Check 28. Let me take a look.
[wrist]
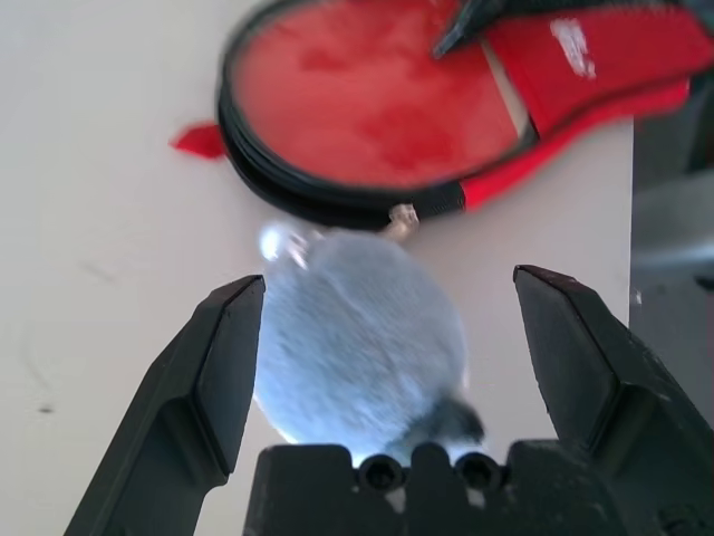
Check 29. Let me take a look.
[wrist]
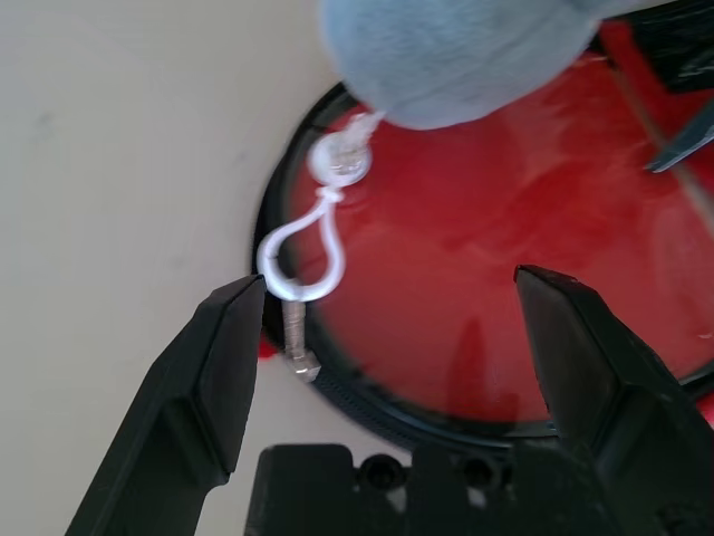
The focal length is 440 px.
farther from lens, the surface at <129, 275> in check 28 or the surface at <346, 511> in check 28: The surface at <129, 275> in check 28
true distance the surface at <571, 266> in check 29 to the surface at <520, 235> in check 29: 0.023 m
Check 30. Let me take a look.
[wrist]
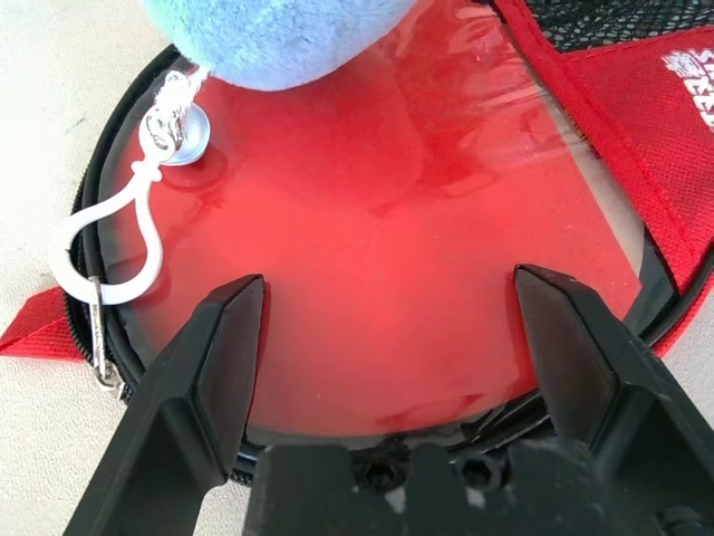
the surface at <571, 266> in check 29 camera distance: 0.168 m
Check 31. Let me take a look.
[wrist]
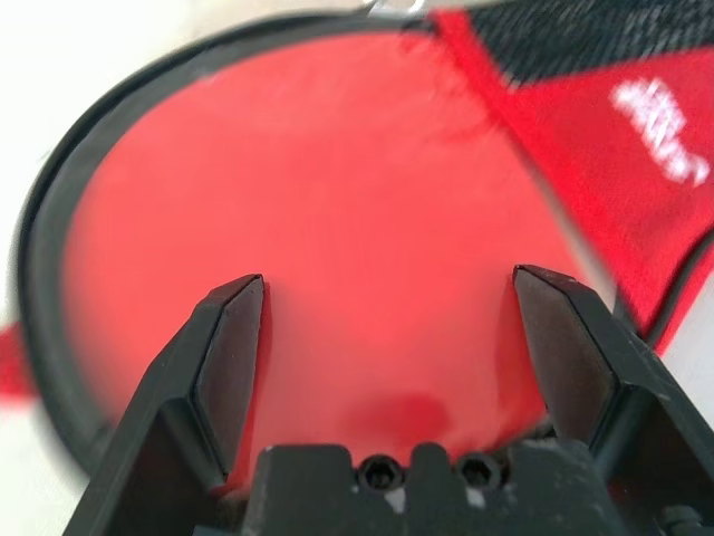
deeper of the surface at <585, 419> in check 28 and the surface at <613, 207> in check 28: The surface at <613, 207> in check 28
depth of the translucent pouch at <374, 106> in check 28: 0.261 m
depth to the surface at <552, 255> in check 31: 0.143 m
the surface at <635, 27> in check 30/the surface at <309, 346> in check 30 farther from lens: The surface at <635, 27> in check 30
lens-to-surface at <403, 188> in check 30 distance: 0.149 m
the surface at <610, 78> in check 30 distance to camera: 0.159 m
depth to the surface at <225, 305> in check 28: 0.104 m
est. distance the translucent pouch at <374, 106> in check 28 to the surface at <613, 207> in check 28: 0.146 m
